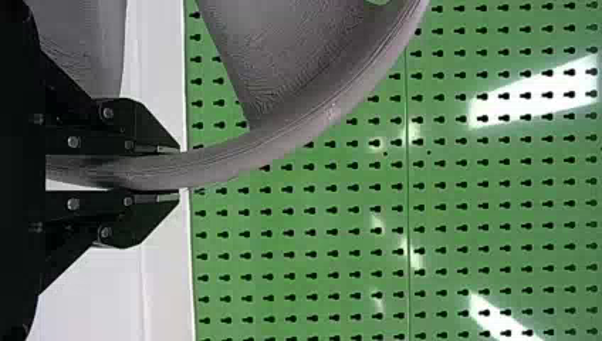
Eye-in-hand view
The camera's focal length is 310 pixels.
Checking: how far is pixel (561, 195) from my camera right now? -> Seen from the camera, pixel (561, 195) lies at a depth of 0.625 m.
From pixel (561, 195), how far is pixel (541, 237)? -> A string stretched from pixel (561, 195) to pixel (541, 237) would measure 0.096 m.
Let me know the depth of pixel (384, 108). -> Along the camera's viewing axis, pixel (384, 108) is 0.626 m out.
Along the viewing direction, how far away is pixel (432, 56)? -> Pixel (432, 56) sits 0.624 m from the camera.
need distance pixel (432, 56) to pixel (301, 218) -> In the real scene, pixel (432, 56) and pixel (301, 218) are separated by 0.430 m, point to point.
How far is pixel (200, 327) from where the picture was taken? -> The depth of pixel (200, 327) is 0.684 m.
